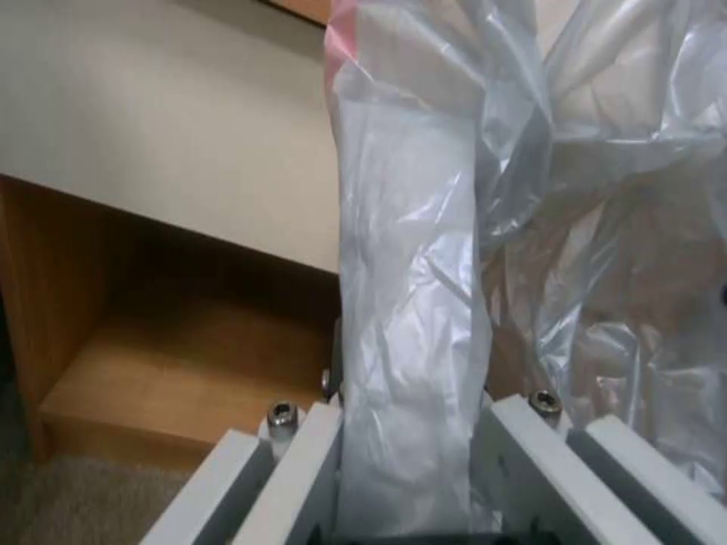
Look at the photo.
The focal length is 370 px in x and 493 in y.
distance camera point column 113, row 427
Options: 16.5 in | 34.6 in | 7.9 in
16.5 in
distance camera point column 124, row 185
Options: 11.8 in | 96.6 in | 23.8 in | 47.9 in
11.8 in
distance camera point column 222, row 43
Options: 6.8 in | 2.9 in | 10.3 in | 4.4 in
10.3 in
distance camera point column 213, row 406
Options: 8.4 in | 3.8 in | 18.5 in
18.5 in
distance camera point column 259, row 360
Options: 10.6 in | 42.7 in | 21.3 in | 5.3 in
21.3 in
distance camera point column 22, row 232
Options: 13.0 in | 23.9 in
13.0 in
